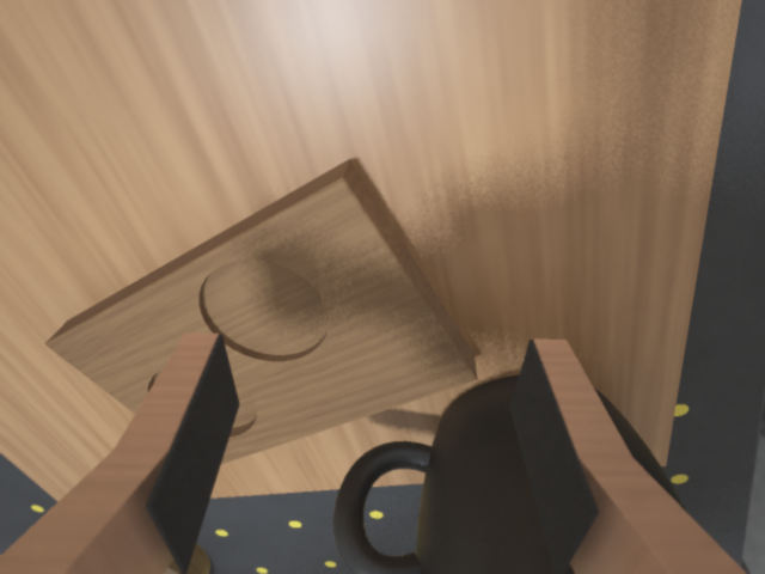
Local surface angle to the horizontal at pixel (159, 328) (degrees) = 0
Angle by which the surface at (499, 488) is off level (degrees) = 87
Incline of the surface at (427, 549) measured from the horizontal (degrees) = 88
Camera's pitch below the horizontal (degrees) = 54
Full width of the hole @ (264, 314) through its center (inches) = 1.6
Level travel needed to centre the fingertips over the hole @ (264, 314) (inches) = 1.5
